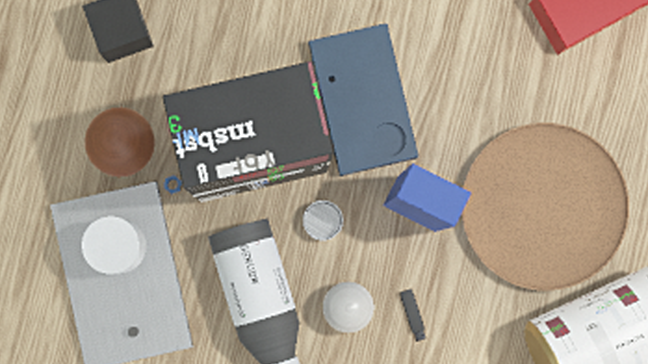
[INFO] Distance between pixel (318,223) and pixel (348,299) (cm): 7
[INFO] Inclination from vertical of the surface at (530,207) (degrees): 90
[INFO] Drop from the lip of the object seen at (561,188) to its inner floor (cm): 1
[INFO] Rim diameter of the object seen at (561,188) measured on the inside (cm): 13
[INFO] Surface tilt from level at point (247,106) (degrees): 0
